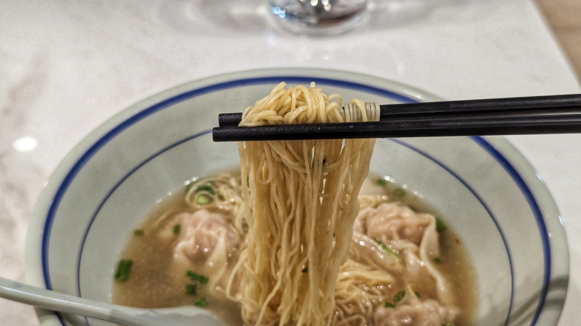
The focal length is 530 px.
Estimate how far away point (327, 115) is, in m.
0.15
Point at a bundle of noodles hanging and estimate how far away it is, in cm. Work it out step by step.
Position in the image: (298, 207)
Endpoints: (279, 324), (314, 84)
Size in pixels = sqrt((314 - 279)^2 + (324 - 84)^2) = 243 px
Physical size ≈ 8.1 cm
Distance from the camera = focal length * physical size / size in pixels = 530 * 8.1 / 243 = 17.7 cm
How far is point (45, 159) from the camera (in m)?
0.23
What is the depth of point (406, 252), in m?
0.22
